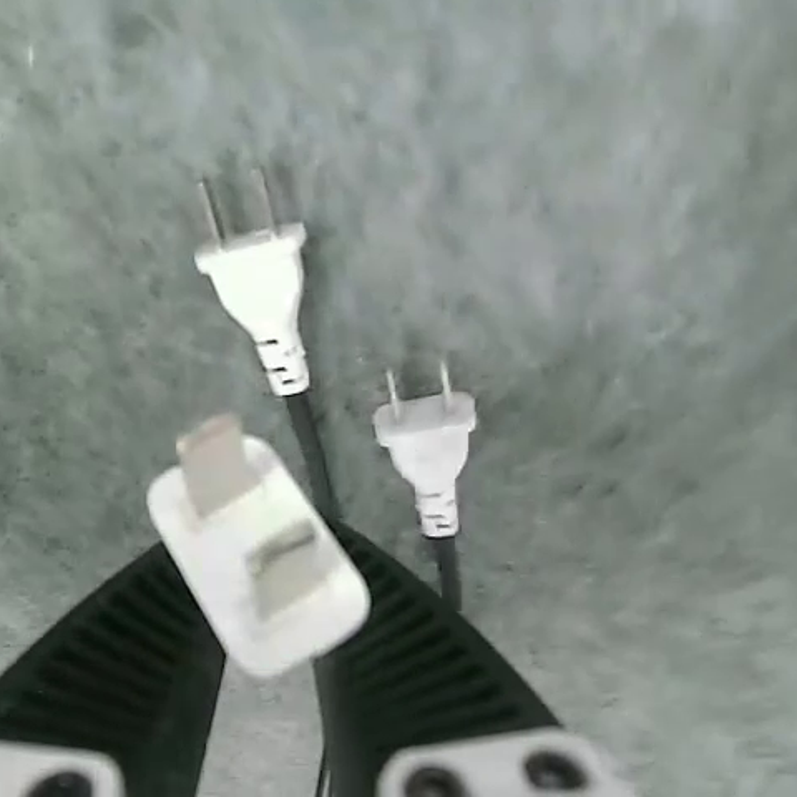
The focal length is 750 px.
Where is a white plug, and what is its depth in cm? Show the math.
Pixel: (254, 269)
Opposite edges: (213, 284), (303, 282)
Span in pixels = sqrt((303 - 213)**2 + (284 - 282)**2) = 90 px
Physical span ~ 2.1 cm
Depth = focal length * physical span / span in pixels = 750 * 2.1 / 90 = 17.5 cm
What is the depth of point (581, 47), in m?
0.158
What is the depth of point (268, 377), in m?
0.198
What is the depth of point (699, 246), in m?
0.179
